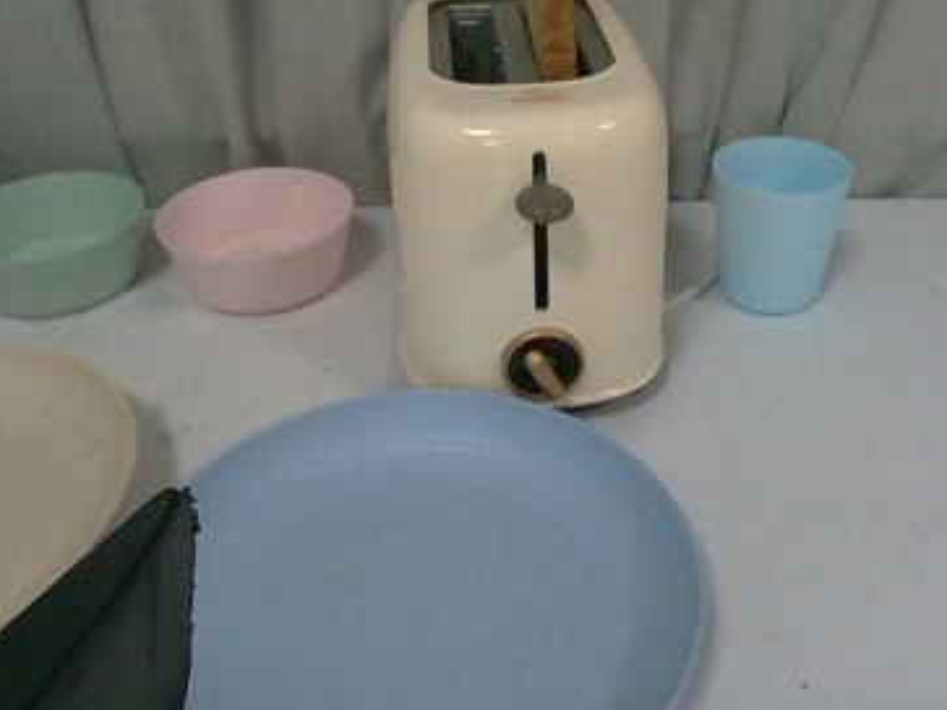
**Question:** Trimming a strip off just one side edge, which side, left or right, would you crop to cut out the cream toaster but keep the light blue cup?
**Answer:** left

**Question:** If this photo were flipped left-to-right, would the cream toaster be to the left or right of the light blue cup?
**Answer:** right

